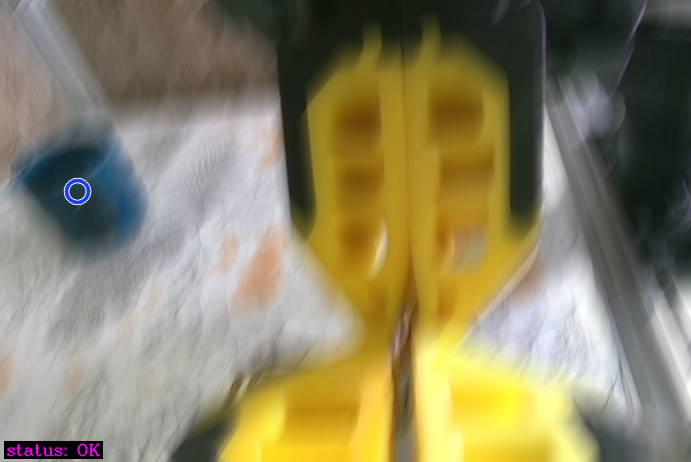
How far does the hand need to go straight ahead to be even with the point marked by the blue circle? 29.4cm
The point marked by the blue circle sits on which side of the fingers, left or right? left
